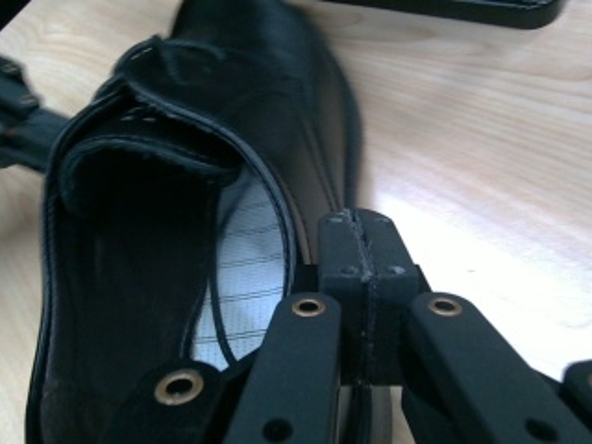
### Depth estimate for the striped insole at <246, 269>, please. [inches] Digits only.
7.8

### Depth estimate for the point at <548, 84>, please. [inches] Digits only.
6.9

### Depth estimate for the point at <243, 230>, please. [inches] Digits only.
8.1

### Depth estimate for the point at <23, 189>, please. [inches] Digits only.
12.1

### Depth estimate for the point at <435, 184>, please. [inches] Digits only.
7.0

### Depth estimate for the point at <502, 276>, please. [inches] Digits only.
5.9

